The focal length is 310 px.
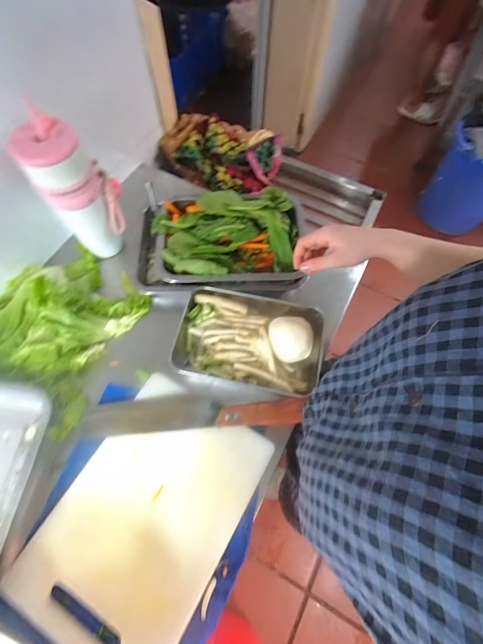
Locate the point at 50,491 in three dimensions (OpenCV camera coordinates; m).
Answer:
(-0.261, 0.232, 0.423)

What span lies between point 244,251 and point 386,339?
1.031ft

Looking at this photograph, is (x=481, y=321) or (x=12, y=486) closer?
(x=481, y=321)

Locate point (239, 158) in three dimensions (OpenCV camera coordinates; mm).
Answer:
(-4, -388, 735)

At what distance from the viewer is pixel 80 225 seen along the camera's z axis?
516 mm

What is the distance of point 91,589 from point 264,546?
939 millimetres

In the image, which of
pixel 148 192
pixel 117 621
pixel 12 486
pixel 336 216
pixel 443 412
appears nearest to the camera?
pixel 443 412

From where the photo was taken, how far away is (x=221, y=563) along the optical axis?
0.390 metres

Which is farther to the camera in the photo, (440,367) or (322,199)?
(322,199)

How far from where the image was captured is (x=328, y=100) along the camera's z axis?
2189mm

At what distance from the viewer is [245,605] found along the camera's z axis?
3.482 feet

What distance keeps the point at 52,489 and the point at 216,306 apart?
1.132 ft

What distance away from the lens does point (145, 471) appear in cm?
42.1

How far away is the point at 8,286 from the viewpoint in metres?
0.538

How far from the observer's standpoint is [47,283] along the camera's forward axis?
1.690 ft

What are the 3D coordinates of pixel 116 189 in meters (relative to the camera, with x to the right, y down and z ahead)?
(-0.203, -0.216, 0.505)

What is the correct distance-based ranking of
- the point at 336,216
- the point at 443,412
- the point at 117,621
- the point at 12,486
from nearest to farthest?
1. the point at 443,412
2. the point at 117,621
3. the point at 12,486
4. the point at 336,216

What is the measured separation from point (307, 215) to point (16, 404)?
68.9 centimetres

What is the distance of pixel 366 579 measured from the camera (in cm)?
19.9

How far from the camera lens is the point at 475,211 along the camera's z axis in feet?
5.539

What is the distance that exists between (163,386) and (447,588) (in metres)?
0.391

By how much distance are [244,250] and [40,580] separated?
1.736 feet

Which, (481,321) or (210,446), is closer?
(481,321)
